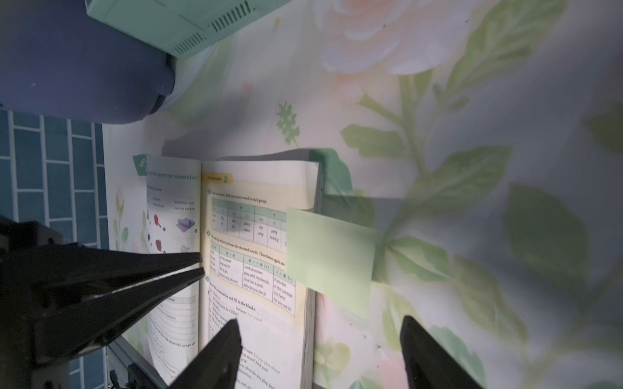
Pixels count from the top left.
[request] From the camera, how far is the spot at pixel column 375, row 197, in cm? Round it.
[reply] I'd estimate 15 centimeters.
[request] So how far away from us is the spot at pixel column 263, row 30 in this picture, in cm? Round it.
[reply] I'd estimate 20 centimeters.
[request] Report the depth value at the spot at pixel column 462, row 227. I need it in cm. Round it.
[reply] Somewhere near 12 centimeters.
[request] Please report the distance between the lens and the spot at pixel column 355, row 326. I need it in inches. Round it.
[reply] Roughly 6 inches.
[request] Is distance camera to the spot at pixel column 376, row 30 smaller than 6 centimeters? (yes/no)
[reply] No
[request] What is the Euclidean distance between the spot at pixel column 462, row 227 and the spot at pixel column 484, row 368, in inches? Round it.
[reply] Best guess: 3 inches.
